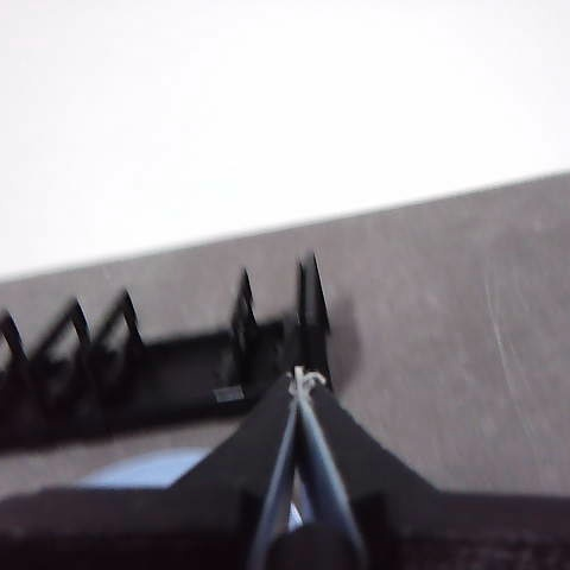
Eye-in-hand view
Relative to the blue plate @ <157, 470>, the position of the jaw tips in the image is higher.
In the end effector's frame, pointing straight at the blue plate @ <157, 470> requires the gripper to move down.
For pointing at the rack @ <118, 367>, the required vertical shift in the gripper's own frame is down.
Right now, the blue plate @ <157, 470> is 277 millimetres from the gripper tips.
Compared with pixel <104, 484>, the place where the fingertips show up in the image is higher.
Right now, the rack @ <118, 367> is 382 millimetres from the gripper tips.
